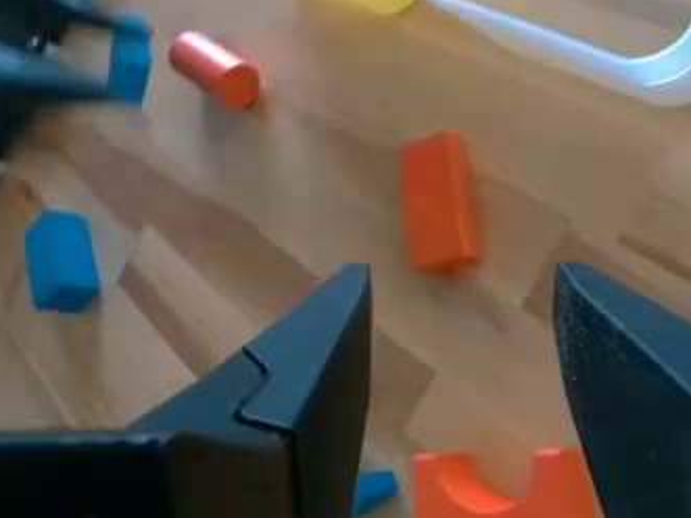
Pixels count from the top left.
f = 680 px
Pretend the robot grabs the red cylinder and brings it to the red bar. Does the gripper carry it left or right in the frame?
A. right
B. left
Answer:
A. right
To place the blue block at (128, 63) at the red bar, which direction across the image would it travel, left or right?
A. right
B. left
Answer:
A. right
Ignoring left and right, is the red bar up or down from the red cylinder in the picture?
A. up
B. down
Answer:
B. down
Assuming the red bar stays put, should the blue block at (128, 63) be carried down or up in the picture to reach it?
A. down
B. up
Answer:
A. down
